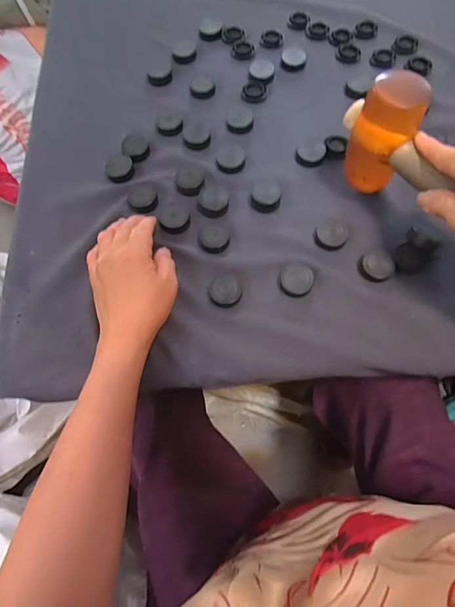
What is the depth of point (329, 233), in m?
0.417
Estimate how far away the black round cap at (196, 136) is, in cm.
48.7
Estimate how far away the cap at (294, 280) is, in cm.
40.6
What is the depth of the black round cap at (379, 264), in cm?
40.5
